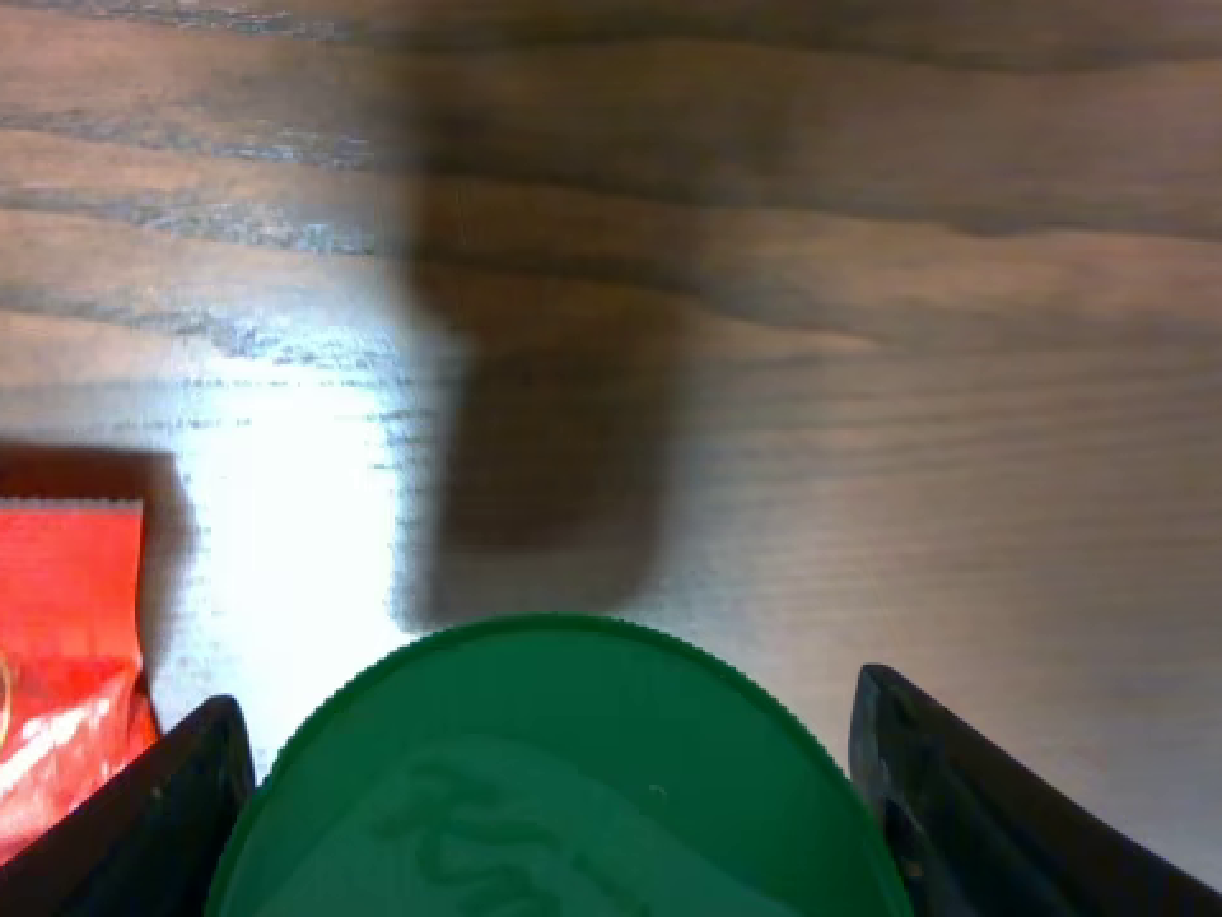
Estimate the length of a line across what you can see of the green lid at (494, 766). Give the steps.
True span ≈ 5.0 cm
Edge pixels: (276, 766), (833, 766)
Apparent span = 833 − 276 = 557 px
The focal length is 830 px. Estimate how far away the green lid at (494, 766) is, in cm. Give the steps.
Distance = focal length × true span ÷ apparent span = 830 × 5.0 ÷ 557 = 7.5 cm
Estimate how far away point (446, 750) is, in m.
0.072
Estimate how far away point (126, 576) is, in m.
0.141
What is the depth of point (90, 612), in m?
0.140
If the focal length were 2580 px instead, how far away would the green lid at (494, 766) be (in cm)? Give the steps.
Distance = focal length × true span ÷ apparent span = 2580 × 5.0 ÷ 557 = 23.2 cm
